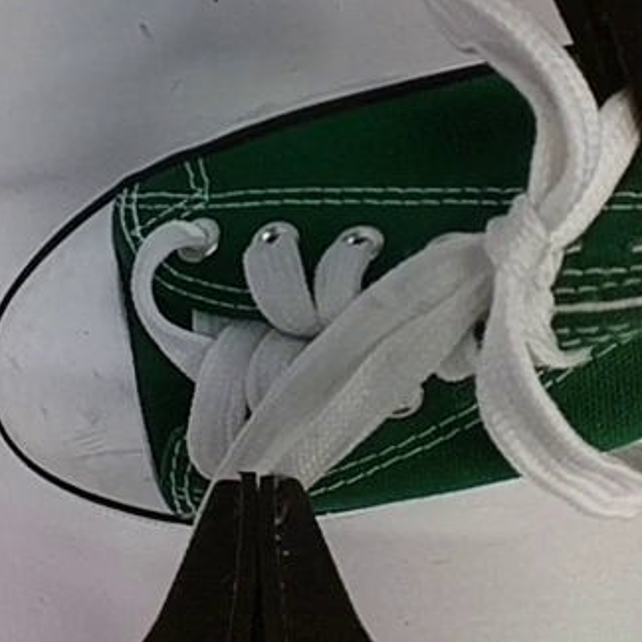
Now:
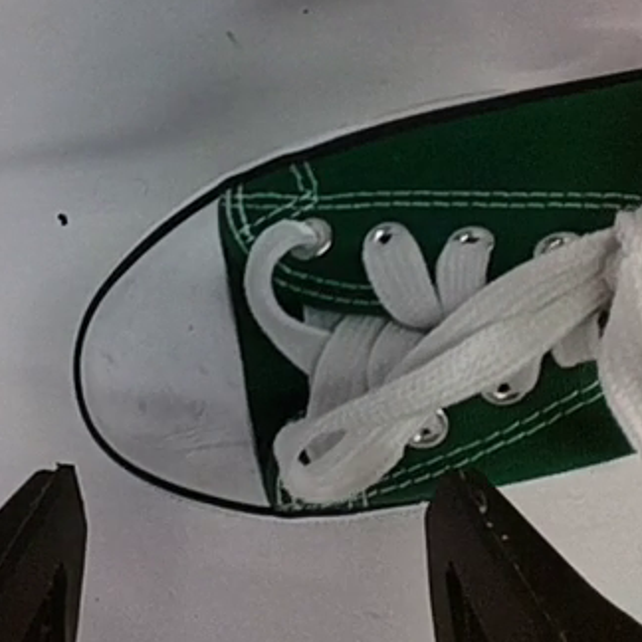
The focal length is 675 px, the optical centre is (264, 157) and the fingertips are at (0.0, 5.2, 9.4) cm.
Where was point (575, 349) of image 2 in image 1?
[454, 363]
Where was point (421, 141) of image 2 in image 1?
[312, 135]
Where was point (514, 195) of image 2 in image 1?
[408, 191]
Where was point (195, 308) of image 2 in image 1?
[90, 312]
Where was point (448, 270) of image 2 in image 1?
[326, 275]
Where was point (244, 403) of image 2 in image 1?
[138, 409]
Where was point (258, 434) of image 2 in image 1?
[152, 442]
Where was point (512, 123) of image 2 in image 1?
[402, 115]
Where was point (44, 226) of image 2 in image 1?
out of view
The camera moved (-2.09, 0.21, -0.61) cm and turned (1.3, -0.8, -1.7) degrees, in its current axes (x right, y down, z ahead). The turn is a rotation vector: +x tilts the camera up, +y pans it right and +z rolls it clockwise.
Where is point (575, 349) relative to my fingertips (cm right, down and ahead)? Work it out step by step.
In image 1: (454, 363)
Lens distortion: too large to triangulate
Depth ≈ 9.4 cm
Right of the camera ≈ 4.8 cm
Down from the camera ≈ 3.0 cm
From the fingertips = (right, down, depth) − fingertips = (4.8, 3.0, 9.4) − (0.0, 5.2, 9.4) = (4.8, -2.2, 0.0) cm
Would closing now pinch that exact spot? no
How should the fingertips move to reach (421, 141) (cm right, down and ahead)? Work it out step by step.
In image 1: (312, 135)
Lens distortion: small
Corrected for the turn = (312, 135) rotated by (-1.3, 0.8, 1.7) degrees = (322, 152)
Disparity in x = 322 − 421 = -99 px
Pixels from centre = 322 − 264 = 58 px
Depth = (focal length × move right − pixels from centre × move ahead) ÷ disparity = (675 × (-2.09) − 58 × (-0.61)) ÷ (-99) = (-1410.75 − (-35.38)) ÷ (-99) = -1375.37 ÷ (-99) = 13.9 cm
Right of the camera = (x − centre x) × depth ÷ focal length = (421 − 264) × 13.9 ÷ 675 = 3.2 cm
Down from the camera = (y − centre y) × depth ÷ focal length = (141 − 157) × 13.9 ÷ 675 = -0.3 cm
From the fingertips = (right, down, depth) − fingertips = (3.2, -0.3, 13.9) − (0.0, 5.2, 9.4) = (3.2, -5.5, 4.5) cm
Would closing now pinch that exact spot? no
